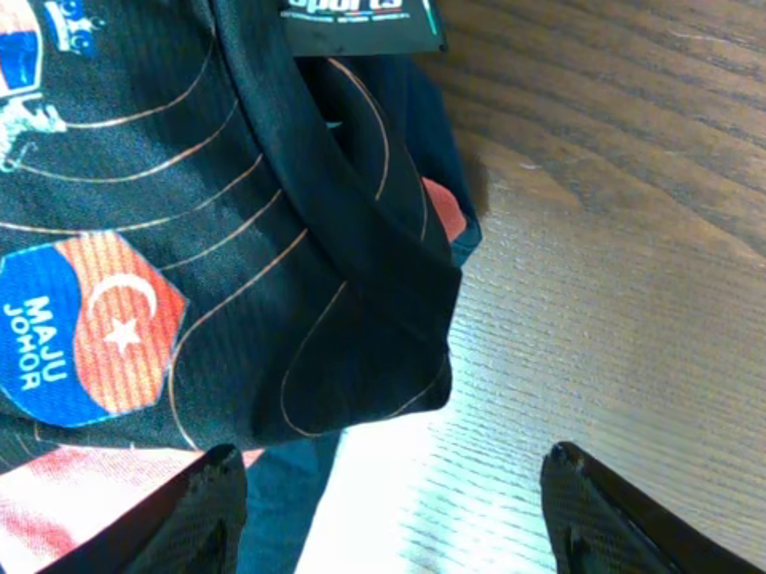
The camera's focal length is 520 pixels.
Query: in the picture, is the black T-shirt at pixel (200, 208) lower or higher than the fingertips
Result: In the picture, the black T-shirt at pixel (200, 208) appears higher than the fingertips.
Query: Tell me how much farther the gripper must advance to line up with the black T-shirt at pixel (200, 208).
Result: I'd say 3.1cm.
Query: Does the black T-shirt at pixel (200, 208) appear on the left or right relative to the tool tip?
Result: The black T-shirt at pixel (200, 208)? left.
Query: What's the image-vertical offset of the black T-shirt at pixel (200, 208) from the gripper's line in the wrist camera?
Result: Estimate: 4.0cm up.
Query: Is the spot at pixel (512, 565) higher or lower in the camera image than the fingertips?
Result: The spot at pixel (512, 565) is lower in the camera image.
